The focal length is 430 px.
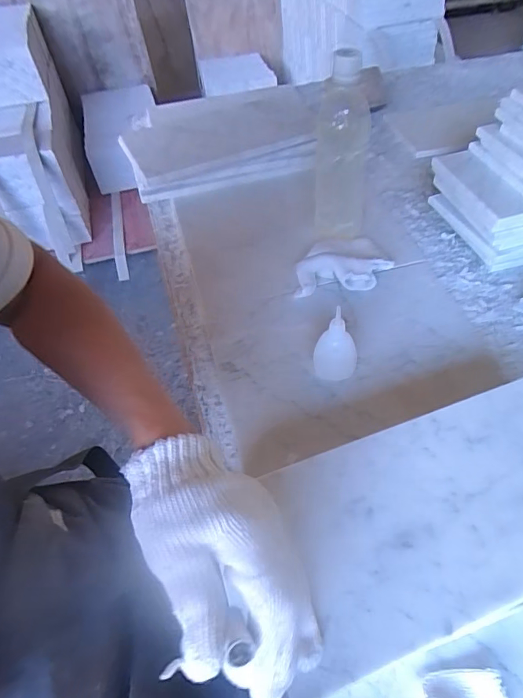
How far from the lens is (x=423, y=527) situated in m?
0.288

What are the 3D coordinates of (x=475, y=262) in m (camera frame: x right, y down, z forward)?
(0.297, -0.112, 0.588)

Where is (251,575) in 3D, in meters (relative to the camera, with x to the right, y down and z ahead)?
(-0.005, 0.115, 0.202)

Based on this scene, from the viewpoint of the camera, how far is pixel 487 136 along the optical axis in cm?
58.3

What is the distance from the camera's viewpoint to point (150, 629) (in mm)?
354

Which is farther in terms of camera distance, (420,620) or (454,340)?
(454,340)

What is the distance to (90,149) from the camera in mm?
1964

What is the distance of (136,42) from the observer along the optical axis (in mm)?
2266

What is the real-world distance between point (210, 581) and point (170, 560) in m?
0.024

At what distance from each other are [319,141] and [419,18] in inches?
49.79

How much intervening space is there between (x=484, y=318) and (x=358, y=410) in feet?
0.722

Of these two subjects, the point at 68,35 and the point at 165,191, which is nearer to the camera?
the point at 165,191

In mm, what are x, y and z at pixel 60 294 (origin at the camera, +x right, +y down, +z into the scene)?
(-149, -36, 353)

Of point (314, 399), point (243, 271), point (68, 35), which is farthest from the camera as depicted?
point (68, 35)

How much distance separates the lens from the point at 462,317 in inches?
20.65

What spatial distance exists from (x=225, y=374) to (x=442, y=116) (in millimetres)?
787

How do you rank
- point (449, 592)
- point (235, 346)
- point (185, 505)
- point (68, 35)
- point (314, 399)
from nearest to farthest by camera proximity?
point (185, 505)
point (449, 592)
point (314, 399)
point (235, 346)
point (68, 35)

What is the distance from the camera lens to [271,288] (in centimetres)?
58.1

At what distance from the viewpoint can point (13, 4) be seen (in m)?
2.241

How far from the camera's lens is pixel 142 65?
92.28 inches

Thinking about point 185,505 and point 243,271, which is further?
point 243,271

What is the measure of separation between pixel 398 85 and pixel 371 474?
97.8cm

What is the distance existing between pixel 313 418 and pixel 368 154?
21.75 inches
